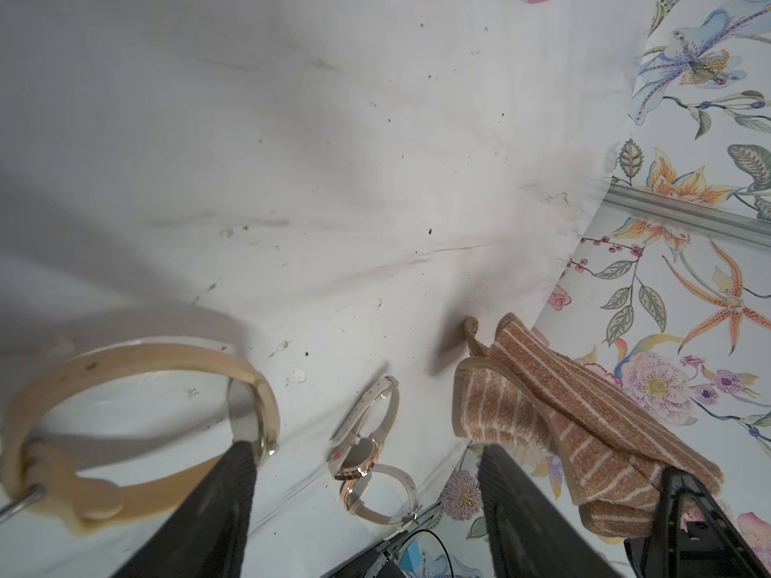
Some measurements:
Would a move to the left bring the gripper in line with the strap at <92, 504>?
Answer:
Yes
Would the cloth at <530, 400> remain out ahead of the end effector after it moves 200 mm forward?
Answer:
No
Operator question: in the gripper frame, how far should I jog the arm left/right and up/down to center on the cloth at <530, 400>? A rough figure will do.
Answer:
To line the gripper up with the cloth at <530, 400> in its own frame, it should move 11 cm right and 9 cm down.
